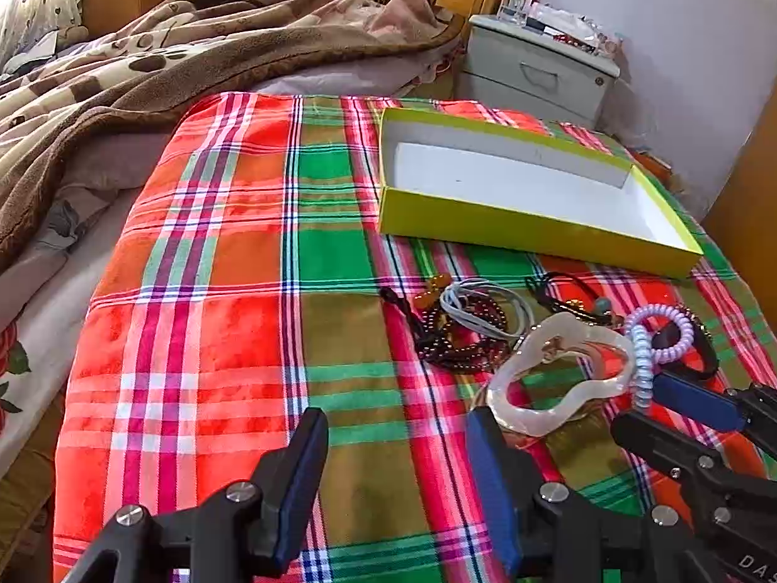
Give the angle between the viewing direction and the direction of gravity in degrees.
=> About 43 deg.
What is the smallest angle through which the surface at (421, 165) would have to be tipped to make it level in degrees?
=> About 1 deg.
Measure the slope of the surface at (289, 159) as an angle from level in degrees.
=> About 0 deg.
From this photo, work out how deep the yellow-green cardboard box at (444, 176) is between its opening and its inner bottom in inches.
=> About 1.2 inches.
